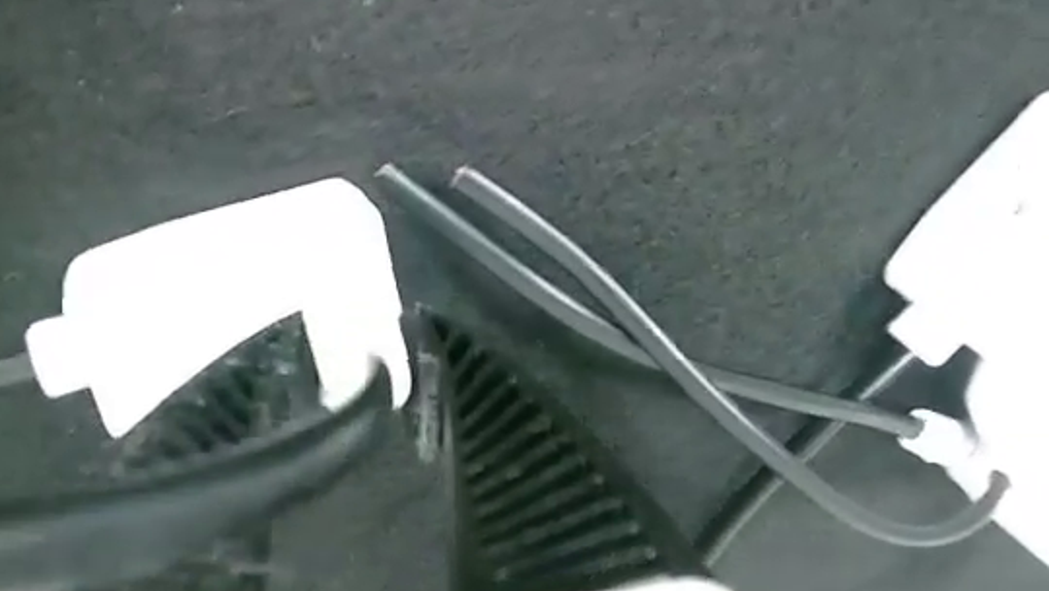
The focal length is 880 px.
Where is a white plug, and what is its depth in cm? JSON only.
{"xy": [224, 278], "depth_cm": 12.9}
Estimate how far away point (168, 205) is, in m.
0.131
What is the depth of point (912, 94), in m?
0.145
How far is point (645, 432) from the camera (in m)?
0.161
